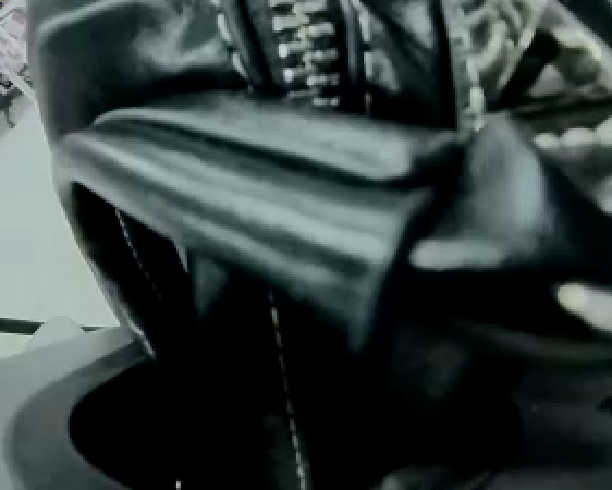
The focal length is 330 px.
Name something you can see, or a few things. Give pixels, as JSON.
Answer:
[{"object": "bag", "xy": [288, 166]}]

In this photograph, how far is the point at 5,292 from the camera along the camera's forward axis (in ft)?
4.11

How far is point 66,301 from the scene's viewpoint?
1.16 m

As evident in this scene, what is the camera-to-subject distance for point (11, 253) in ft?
4.42

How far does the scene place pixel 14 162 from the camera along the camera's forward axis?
170.9 cm

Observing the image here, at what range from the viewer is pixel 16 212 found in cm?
148.2

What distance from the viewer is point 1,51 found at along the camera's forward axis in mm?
1029

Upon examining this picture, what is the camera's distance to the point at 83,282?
3.877 feet

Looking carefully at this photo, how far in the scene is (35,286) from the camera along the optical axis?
48.41 inches
